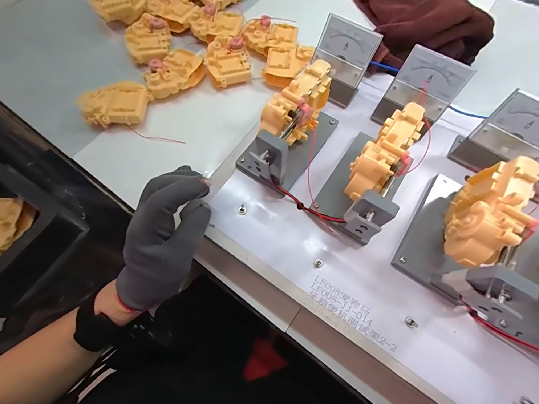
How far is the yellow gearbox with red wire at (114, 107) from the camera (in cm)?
37.2
